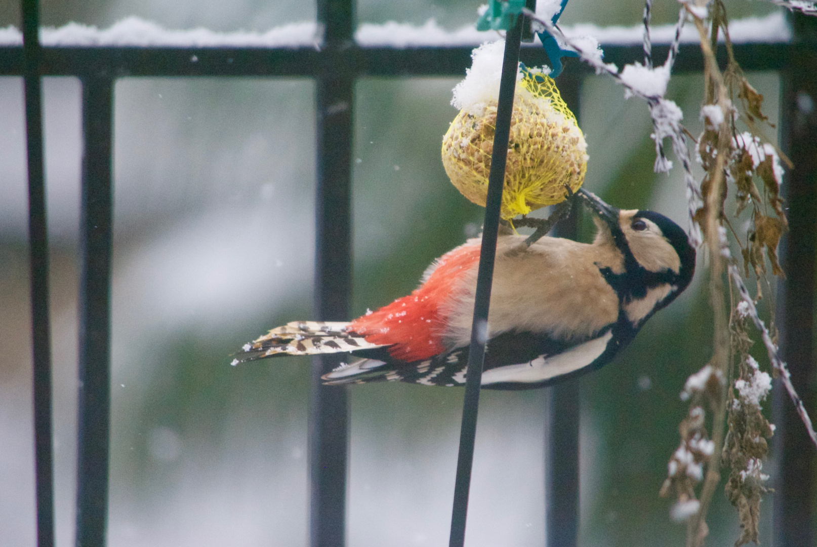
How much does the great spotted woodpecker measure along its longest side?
220 millimetres
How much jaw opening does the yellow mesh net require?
61 millimetres
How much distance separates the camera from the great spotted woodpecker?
282 millimetres
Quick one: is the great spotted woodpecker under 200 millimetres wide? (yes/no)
Yes
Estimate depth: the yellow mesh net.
259 millimetres
